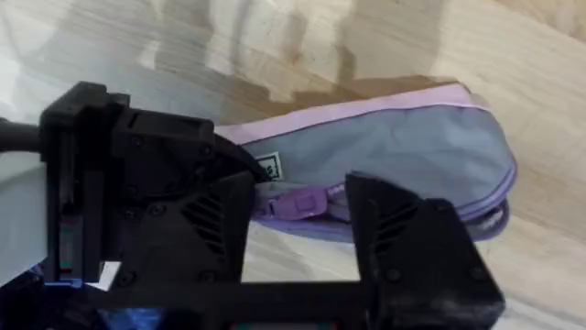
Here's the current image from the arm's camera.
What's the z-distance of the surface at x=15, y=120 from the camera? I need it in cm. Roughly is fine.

31 cm

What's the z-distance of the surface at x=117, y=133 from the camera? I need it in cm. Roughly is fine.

17 cm

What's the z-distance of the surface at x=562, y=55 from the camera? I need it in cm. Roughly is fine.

23 cm

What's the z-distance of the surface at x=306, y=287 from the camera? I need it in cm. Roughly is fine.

10 cm

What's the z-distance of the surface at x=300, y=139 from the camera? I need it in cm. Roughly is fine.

24 cm

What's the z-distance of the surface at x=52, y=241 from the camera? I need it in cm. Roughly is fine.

17 cm

